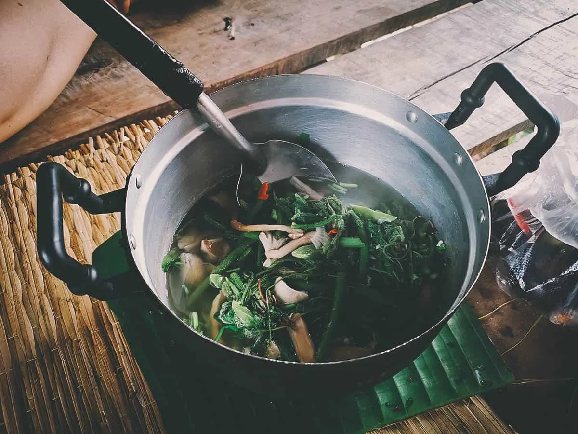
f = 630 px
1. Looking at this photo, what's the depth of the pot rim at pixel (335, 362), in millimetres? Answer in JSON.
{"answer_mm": 369}
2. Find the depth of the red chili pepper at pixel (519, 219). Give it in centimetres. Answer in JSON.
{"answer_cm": 55}
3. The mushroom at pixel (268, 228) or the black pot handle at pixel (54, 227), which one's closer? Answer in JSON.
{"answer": "black pot handle"}
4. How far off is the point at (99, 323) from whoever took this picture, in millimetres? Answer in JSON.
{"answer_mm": 517}
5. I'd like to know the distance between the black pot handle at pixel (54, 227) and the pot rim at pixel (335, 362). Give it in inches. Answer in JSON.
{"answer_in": 7}
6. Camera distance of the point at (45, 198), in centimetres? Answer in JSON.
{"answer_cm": 38}
